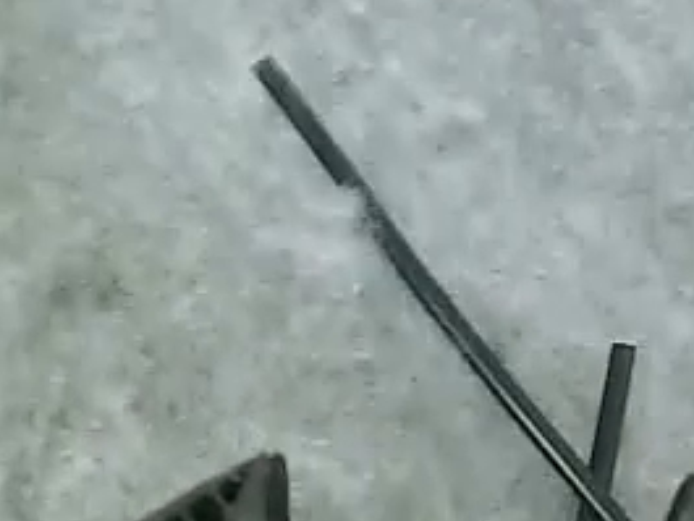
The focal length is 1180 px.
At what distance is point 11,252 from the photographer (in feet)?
0.705

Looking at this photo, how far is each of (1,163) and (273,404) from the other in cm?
6.7

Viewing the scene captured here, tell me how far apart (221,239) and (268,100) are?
0.034 m

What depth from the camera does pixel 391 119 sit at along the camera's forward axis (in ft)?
0.831

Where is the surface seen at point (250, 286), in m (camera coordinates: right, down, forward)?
(-0.019, 0.005, 0.227)

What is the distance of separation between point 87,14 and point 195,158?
3.6 cm

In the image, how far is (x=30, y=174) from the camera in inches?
8.74

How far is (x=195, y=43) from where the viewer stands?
9.63 inches

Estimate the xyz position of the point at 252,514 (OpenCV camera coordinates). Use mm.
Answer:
(-10, 26, 120)

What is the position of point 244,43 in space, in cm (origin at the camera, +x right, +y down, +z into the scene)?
(-2.1, -4.5, 24.9)

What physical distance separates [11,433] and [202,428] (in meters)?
0.033

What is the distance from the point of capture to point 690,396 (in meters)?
0.251

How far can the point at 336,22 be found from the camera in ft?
0.849

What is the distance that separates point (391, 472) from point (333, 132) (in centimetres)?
7.3

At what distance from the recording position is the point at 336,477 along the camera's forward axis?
0.712 ft

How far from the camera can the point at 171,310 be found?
0.721 feet

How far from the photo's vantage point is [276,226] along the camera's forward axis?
0.768ft

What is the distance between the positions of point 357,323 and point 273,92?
52 millimetres
